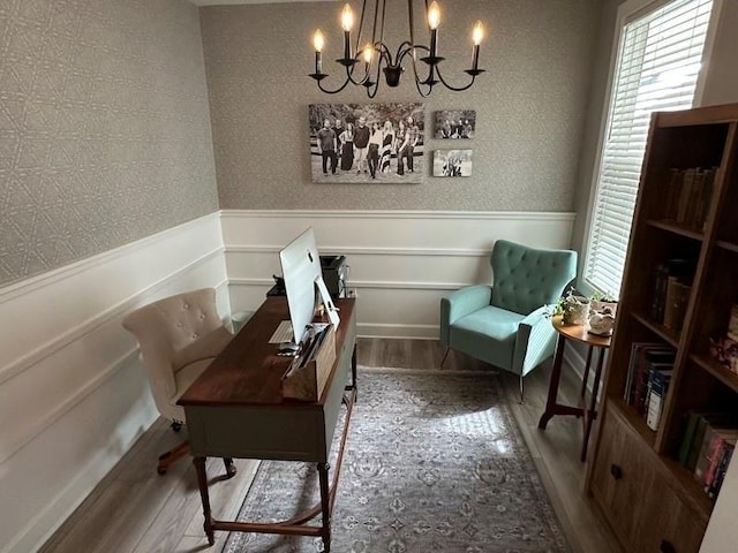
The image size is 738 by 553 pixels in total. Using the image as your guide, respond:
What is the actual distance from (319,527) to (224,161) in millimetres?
2787

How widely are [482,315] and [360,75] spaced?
2036 mm

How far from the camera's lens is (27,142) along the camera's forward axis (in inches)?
68.3

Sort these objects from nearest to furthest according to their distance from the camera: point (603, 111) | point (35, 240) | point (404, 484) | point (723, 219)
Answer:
1. point (723, 219)
2. point (35, 240)
3. point (404, 484)
4. point (603, 111)

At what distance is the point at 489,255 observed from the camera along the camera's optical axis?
11.7 ft

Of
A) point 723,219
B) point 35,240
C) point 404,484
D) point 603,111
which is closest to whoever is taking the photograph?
point 723,219

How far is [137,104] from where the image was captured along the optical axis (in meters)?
2.46

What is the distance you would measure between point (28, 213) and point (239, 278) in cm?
210

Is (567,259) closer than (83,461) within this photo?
No

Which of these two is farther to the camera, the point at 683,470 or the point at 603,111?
the point at 603,111

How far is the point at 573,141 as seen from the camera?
127 inches

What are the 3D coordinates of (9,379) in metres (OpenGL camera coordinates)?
(-1.43, -0.41, -1.70)

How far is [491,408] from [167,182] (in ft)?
8.57

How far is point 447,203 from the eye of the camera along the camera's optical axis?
136 inches

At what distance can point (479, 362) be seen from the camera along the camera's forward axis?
342 centimetres

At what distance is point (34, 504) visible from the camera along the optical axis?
1.83m

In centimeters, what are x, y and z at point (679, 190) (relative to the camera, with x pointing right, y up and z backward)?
(118, 33, -161)

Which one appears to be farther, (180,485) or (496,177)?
(496,177)

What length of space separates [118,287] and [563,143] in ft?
10.4

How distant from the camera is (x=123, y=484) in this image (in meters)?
2.19

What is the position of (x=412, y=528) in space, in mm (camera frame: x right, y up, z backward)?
(197, -1146, -1936)

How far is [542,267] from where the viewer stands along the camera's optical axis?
125 inches

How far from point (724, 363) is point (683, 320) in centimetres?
22
